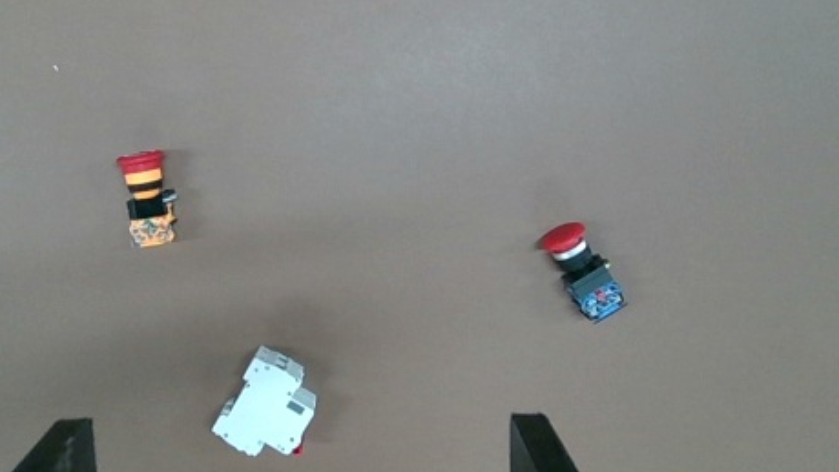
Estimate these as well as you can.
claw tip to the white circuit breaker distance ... 44.1 cm
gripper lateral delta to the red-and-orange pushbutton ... Left by 14.9 cm
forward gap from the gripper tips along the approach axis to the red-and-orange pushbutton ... 41.9 cm
